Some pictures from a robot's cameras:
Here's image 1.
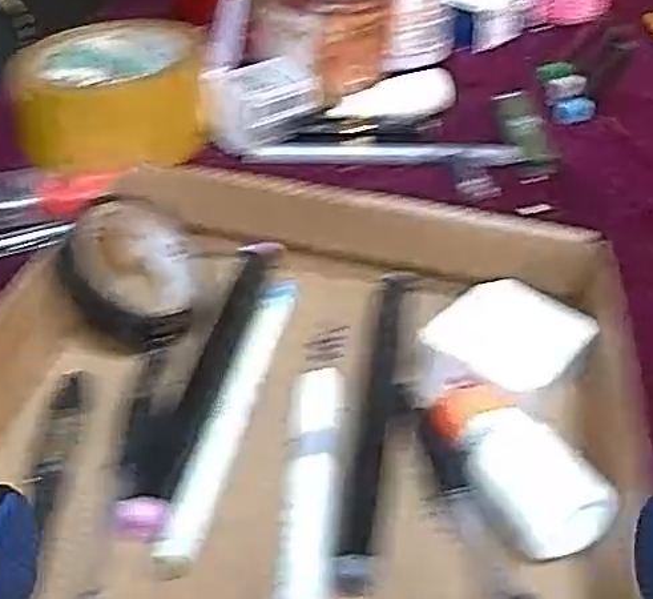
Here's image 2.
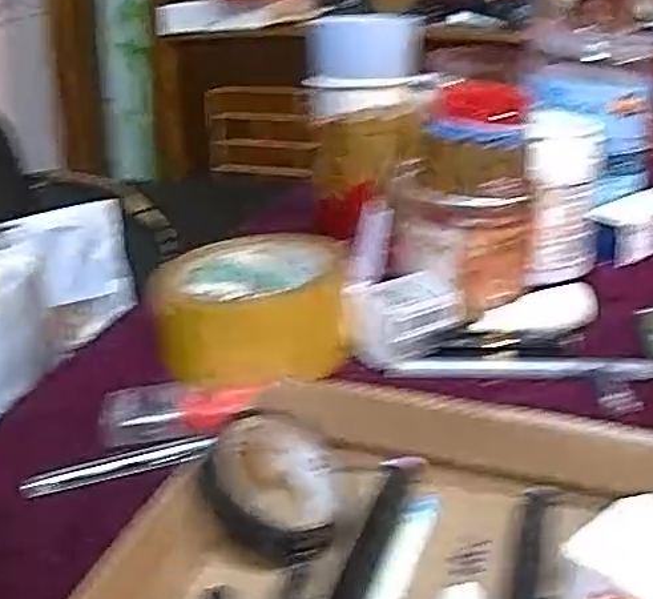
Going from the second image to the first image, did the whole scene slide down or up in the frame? Up
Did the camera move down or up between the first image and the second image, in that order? Up
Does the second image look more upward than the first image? Yes
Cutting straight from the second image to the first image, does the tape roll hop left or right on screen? Left
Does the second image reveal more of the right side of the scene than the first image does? No
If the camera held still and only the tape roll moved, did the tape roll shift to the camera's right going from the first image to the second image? Yes
